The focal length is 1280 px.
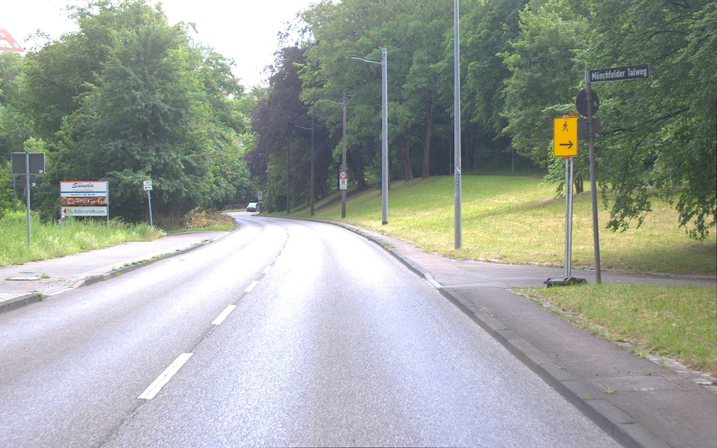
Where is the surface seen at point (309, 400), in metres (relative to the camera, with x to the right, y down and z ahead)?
(-0.36, 1.41, 10.01)

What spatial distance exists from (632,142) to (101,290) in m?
12.0

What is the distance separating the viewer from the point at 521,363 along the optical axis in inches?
481

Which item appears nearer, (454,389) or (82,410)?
(82,410)

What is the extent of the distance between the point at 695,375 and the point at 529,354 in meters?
2.08

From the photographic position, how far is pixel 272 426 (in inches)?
348

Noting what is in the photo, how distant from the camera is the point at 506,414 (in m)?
9.33

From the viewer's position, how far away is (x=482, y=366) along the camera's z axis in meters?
12.1

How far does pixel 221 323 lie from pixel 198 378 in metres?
5.14

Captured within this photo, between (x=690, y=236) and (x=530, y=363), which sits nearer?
(x=530, y=363)

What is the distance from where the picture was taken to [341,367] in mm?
12064

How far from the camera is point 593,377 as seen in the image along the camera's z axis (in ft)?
34.4

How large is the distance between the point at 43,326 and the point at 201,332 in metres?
2.55

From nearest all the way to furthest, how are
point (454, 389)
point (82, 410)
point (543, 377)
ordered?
point (82, 410)
point (454, 389)
point (543, 377)

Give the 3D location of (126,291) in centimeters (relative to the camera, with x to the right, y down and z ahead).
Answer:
(-423, 131, 2358)

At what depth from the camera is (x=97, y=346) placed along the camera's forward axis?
46.5 ft

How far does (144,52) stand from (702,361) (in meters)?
64.6

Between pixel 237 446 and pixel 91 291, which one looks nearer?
pixel 237 446

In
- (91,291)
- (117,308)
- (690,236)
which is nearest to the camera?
(117,308)

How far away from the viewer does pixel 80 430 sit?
8.79m

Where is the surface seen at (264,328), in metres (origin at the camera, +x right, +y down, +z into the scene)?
(-1.15, 1.35, 15.98)

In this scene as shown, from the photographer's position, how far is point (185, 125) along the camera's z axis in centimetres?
7311

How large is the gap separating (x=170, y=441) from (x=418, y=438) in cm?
162
